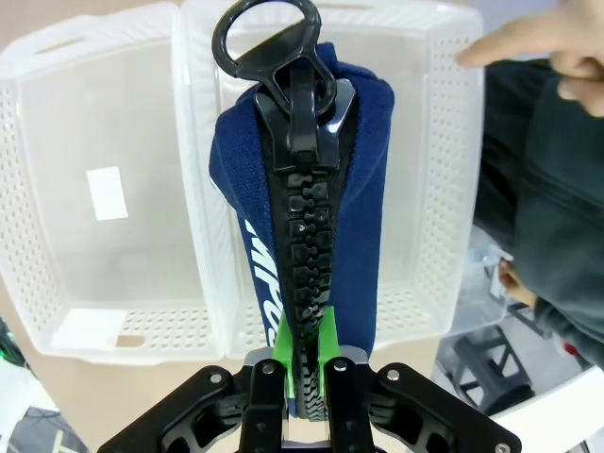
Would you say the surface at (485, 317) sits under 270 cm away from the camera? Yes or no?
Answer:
yes
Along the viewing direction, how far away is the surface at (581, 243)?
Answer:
26.2 cm
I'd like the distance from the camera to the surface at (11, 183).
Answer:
24.3 cm
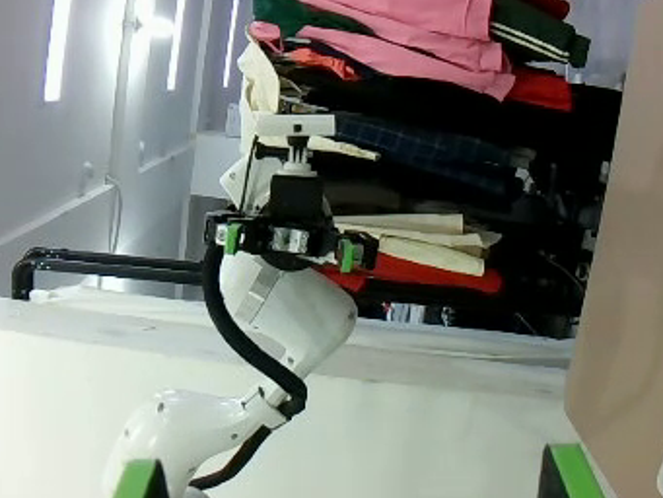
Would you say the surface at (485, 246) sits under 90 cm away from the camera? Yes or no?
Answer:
no
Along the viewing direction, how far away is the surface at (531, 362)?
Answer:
219.4 cm
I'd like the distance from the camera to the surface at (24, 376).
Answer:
181.2 cm
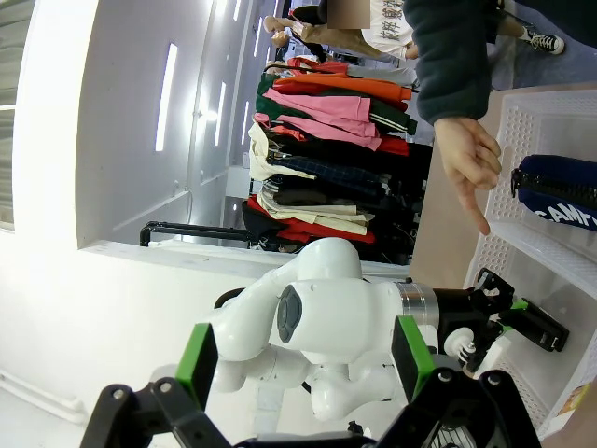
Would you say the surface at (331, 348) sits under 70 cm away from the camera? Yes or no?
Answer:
yes
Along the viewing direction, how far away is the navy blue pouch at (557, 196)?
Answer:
30.4 cm
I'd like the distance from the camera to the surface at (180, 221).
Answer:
376.5 cm
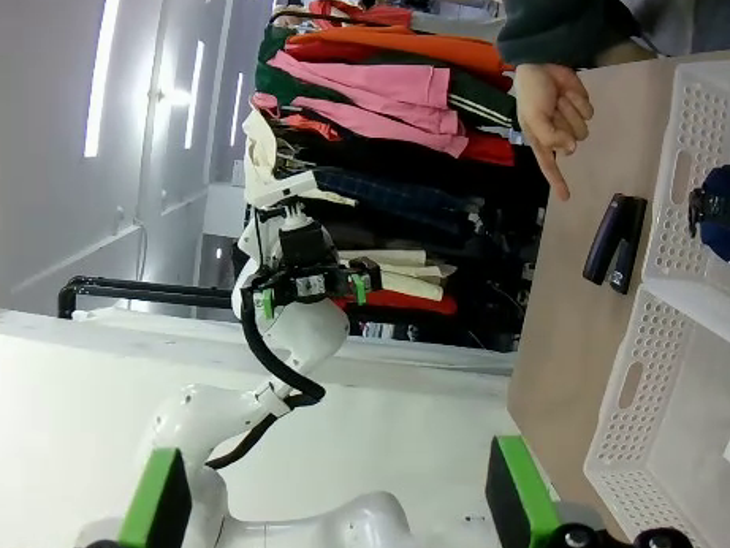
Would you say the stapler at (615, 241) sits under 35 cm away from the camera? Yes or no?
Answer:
no
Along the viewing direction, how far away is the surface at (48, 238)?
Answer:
244.3 cm
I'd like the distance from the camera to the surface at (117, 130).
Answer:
316.2 cm
